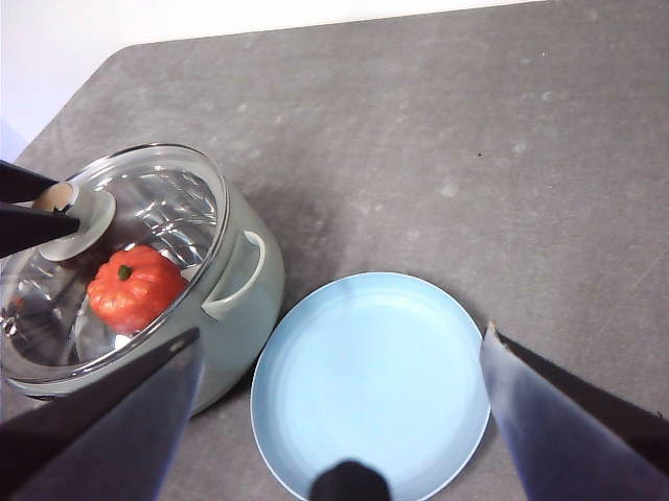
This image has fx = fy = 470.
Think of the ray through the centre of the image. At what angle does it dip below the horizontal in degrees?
Around 50 degrees
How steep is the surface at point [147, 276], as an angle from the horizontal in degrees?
Around 26 degrees
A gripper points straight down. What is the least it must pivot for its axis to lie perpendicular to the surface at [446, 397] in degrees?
Around 2 degrees
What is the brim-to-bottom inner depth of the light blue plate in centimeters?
Around 2 cm
